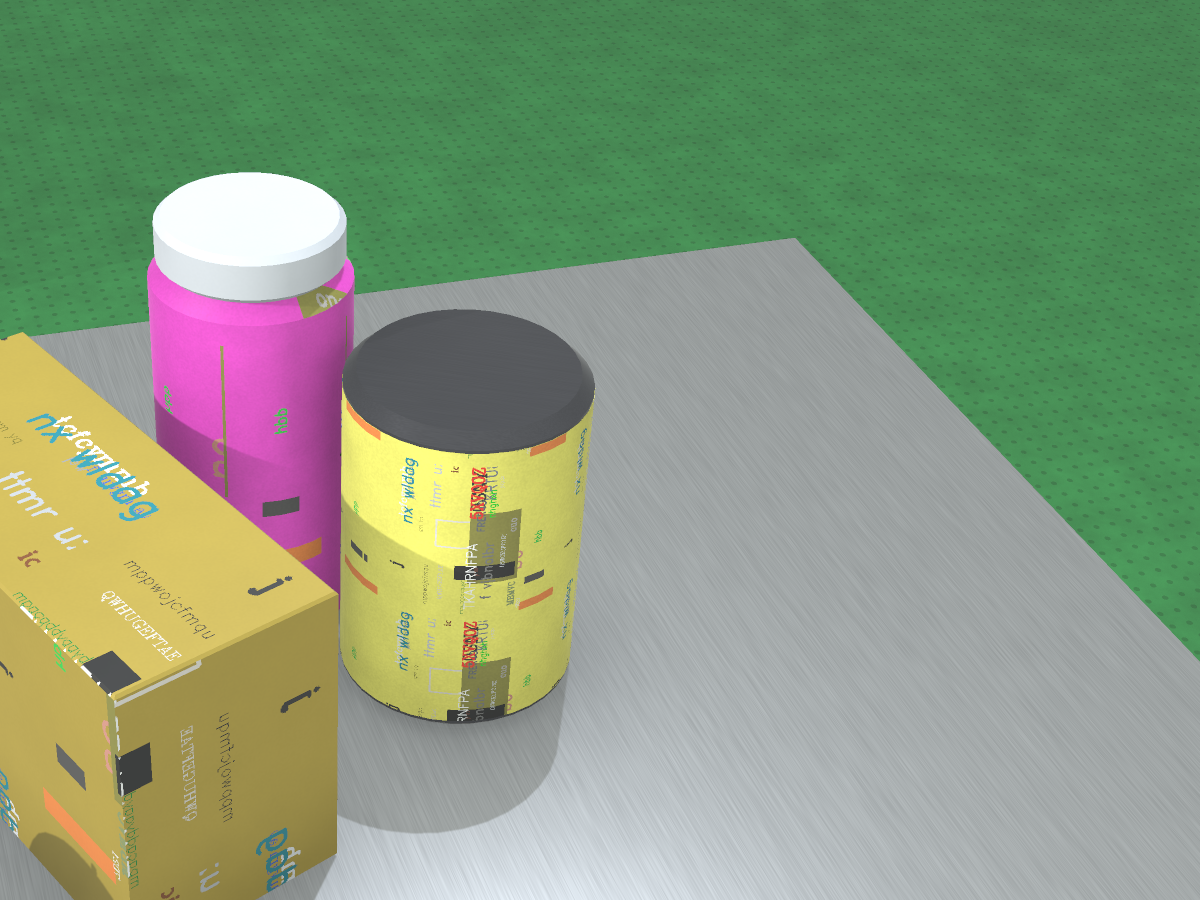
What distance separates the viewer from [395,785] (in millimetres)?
584

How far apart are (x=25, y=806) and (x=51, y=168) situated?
225.7 centimetres

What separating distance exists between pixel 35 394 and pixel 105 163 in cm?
221.8

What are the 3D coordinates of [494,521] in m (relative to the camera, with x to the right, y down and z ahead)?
(-0.030, 0.020, 0.560)

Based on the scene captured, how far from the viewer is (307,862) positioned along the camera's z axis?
55.1 cm

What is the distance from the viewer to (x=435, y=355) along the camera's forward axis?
1.891ft

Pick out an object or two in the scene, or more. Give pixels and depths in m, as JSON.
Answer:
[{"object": "jar", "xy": [256, 351], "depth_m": 0.562}]

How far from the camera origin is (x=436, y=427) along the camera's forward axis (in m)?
0.546

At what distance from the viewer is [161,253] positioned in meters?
0.560

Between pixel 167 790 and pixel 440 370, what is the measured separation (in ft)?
0.480

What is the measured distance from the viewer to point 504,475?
1.811 ft

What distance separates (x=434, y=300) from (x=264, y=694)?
0.338 m

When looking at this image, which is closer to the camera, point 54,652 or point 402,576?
point 54,652

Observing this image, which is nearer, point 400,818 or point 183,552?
point 183,552

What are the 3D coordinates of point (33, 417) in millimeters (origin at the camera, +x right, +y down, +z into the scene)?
(-161, -9, 558)

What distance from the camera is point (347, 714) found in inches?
23.93

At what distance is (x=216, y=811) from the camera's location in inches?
20.18
